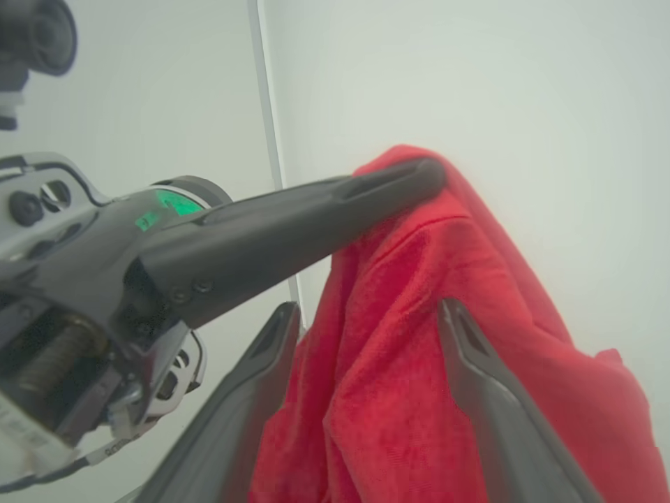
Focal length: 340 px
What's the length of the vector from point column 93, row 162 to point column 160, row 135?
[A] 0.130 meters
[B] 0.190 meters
A

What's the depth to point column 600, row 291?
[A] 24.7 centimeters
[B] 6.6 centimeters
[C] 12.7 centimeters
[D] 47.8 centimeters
D

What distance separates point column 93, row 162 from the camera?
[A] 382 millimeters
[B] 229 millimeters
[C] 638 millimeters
C

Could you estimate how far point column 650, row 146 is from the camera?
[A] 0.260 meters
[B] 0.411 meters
B

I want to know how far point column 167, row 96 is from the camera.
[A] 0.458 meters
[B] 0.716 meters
B

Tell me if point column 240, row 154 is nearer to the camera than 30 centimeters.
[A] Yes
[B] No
B

